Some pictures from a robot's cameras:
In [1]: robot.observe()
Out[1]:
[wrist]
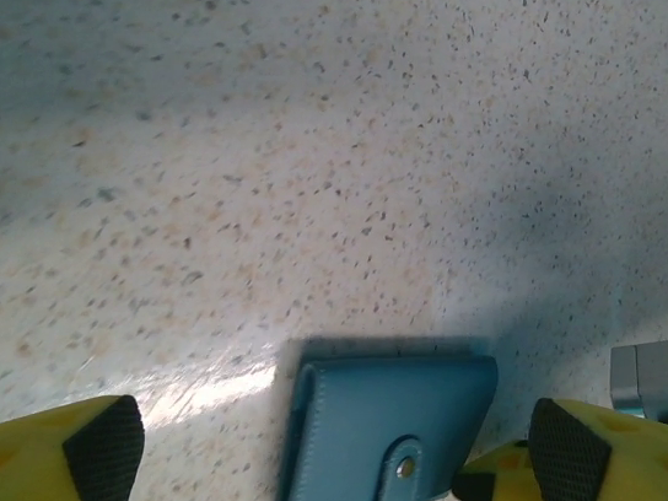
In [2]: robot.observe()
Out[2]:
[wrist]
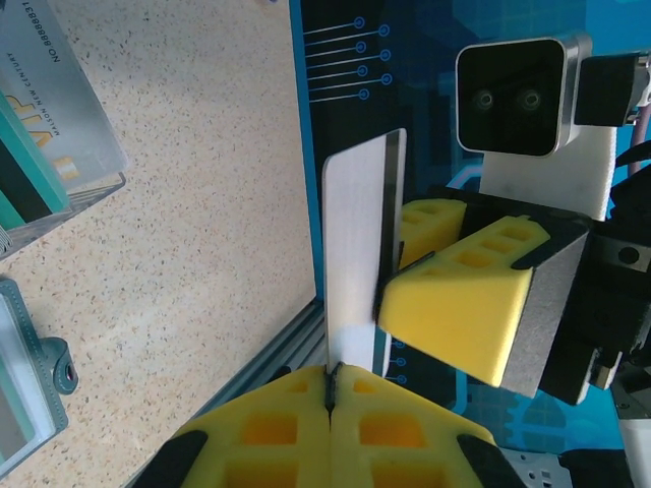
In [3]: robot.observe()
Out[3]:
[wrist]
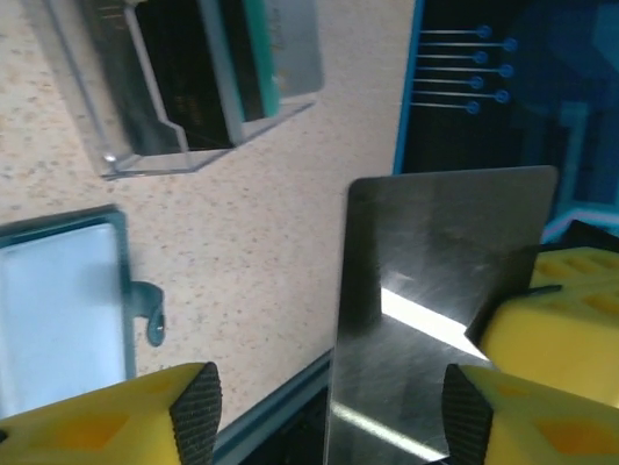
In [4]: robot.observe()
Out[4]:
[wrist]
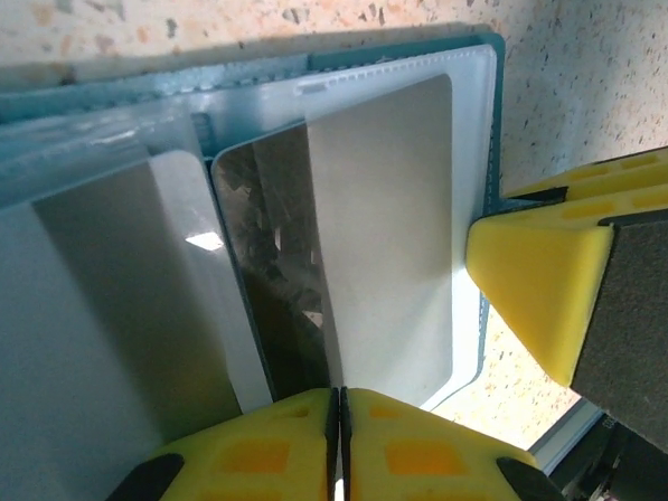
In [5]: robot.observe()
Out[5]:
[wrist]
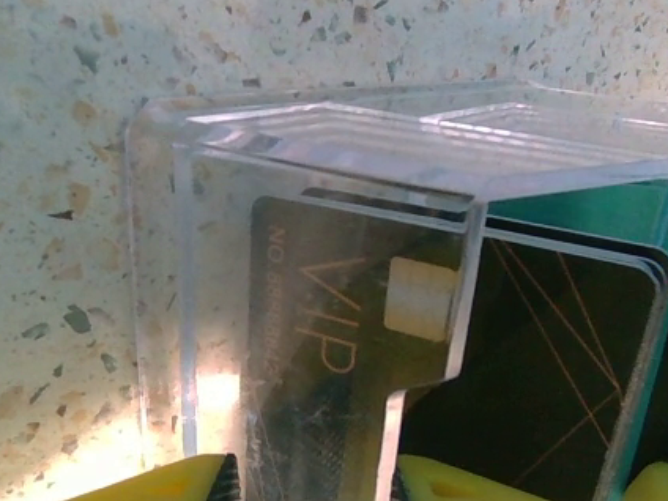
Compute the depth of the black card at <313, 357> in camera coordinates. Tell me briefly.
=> About 9.5 centimetres from the camera.
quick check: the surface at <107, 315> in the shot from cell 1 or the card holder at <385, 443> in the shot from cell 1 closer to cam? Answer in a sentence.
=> The surface at <107, 315> in the shot from cell 1 is closer to the camera.
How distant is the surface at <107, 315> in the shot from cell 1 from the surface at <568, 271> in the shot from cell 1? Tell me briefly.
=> Around 23.9 centimetres.
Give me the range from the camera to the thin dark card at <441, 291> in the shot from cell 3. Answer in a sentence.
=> That's 10.4 centimetres.
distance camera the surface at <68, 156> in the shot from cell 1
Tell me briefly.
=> Around 13.6 centimetres.
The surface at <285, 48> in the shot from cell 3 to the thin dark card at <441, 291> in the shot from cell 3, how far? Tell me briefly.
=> Straight line: 19.1 centimetres.
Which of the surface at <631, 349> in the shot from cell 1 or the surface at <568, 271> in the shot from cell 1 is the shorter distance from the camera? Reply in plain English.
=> Looks like the surface at <631, 349> in the shot from cell 1.
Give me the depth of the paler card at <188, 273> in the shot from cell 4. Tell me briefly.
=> Somewhere near 6.6 centimetres.
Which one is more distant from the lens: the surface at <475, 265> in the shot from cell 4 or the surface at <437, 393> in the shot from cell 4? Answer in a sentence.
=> That would be the surface at <437, 393> in the shot from cell 4.
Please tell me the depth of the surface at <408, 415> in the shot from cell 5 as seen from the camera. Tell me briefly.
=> Estimated at 9.3 centimetres.
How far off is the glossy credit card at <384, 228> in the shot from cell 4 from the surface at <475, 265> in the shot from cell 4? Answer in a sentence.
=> My estimate is 3.4 centimetres.
